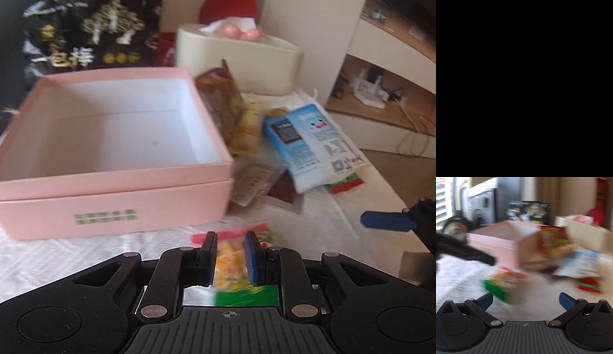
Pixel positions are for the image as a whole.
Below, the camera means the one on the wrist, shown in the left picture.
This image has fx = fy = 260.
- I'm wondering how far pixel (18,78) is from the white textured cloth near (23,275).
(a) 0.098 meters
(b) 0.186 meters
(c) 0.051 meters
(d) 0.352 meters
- d
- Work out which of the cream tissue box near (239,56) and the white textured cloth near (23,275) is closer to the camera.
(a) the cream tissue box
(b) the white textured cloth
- b
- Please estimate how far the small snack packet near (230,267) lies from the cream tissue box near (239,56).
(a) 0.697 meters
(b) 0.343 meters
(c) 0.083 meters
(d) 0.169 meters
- b
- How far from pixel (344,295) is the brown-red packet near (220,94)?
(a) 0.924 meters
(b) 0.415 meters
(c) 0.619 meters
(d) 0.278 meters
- d
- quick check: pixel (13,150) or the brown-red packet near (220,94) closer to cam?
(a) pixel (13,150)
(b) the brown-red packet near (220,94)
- a
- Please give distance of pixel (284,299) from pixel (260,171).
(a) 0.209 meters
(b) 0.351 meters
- a
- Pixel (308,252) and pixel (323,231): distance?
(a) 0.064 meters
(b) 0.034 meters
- b
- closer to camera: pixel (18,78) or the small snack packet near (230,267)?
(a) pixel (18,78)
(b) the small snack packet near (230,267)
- b
